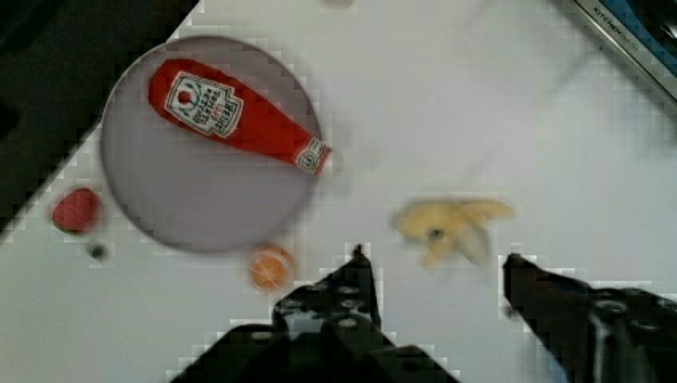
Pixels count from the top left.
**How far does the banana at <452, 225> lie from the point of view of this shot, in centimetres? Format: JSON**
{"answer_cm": 57}

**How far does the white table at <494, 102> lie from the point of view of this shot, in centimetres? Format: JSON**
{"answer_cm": 57}

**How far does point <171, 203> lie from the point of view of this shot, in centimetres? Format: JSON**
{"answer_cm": 57}

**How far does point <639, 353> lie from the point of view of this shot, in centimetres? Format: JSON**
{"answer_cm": 10}

